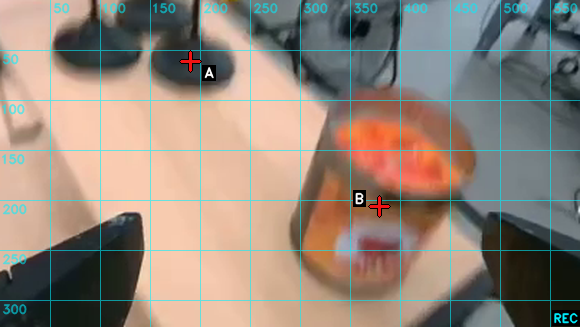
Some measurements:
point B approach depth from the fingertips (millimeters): 94
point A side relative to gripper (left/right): left
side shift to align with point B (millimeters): 41 right
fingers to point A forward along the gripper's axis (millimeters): 274
